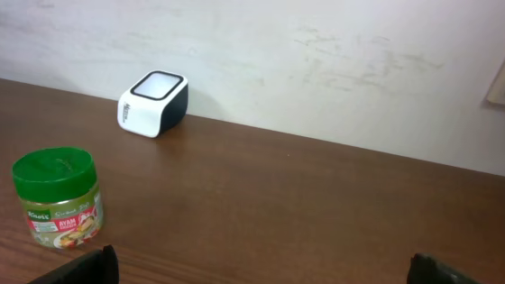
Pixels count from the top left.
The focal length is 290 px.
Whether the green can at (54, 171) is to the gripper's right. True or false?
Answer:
False
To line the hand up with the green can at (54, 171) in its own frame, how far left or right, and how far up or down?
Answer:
You'd move 186 millimeters left and 48 millimeters down.
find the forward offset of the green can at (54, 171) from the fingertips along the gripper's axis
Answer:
165 millimeters more.
